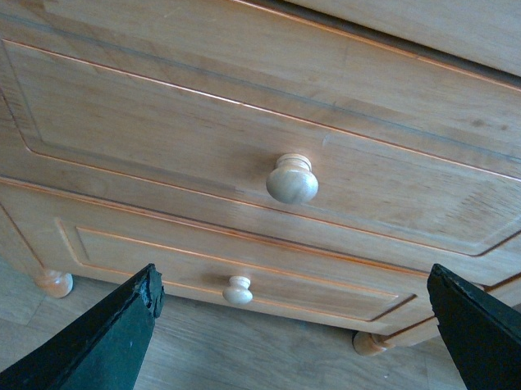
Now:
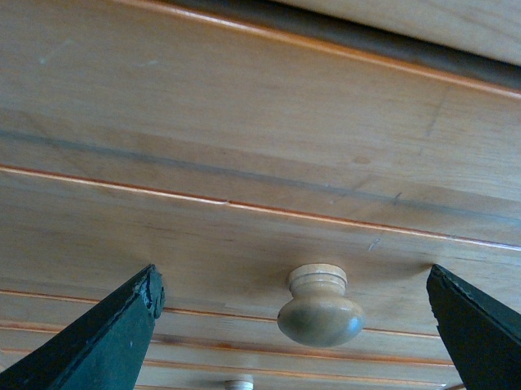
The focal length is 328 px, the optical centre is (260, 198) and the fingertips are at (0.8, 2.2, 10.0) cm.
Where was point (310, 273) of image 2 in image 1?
[288, 158]
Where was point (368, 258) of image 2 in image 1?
[323, 151]
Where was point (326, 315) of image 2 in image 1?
[293, 174]
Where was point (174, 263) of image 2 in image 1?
[208, 147]
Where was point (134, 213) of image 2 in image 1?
[190, 107]
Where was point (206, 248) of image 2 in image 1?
[228, 136]
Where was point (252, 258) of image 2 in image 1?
[254, 146]
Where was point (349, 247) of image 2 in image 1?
[312, 141]
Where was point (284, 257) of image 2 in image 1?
[273, 146]
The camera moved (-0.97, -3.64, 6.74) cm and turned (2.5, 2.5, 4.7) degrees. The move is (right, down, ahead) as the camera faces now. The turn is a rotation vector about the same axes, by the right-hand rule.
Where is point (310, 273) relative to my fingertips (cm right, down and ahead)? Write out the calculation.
In image 1: (288, 158)
Lens distortion: small
Corrected for the turn = (288, 158) rotated by (-2.5, -2.5, -4.7) degrees = (271, 171)
Parallax in y = 171 - 273 = -102 px
Pixels from centre = 171 - 198 = -27 px
Depth = (focal length * move down - pixels from centre * move ahead) / parallax = (328 * (-3.64) - (-27) * 6.74) / (-102) = (-1193.92 - (-181.98)) / (-102) = -1011.94 / (-102) = 9.9 cm
Right of the camera = (x - centre x) * depth / focal length = (310 - 260) * 9.9 / 328 = 1.5 cm
Down from the camera = (y - centre y) * depth / focal length = (273 - 198) * 9.9 / 328 = 2.3 cm
Offset = (right, down, depth) - fingertips = (1.5, 2.3, 9.9) - (0.8, 2.2, 10.0) = (0.7, 0.1, -0.1) cm
Is that point where the fingertips would close? yes
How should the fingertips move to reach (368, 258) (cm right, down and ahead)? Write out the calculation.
In image 1: (323, 151)
Lens distortion: small
Corrected for the turn = (323, 151) rotated by (-2.5, -2.5, -4.7) degrees = (305, 161)
Parallax in y = 161 - 258 = -97 px
Pixels from centre = 161 - 198 = -37 px
Depth = (focal length * move down - pixels from centre * move ahead) / parallax = (328 * (-3.64) - (-37) * 6.74) / (-97) = (-1193.92 - (-249.38)) / (-97) = -944.54 / (-97) = 9.7 cm
Right of the camera = (x - centre x) * depth / focal length = (368 - 260) * 9.7 / 328 = 3.2 cm
Down from the camera = (y - centre y) * depth / focal length = (258 - 198) * 9.7 / 328 = 1.8 cm
Offset = (right, down, depth) - fingertips = (3.2, 1.8, 9.7) - (0.8, 2.2, 10.0) = (2.4, -0.4, -0.3) cm
Is that point where the fingertips would close? maybe
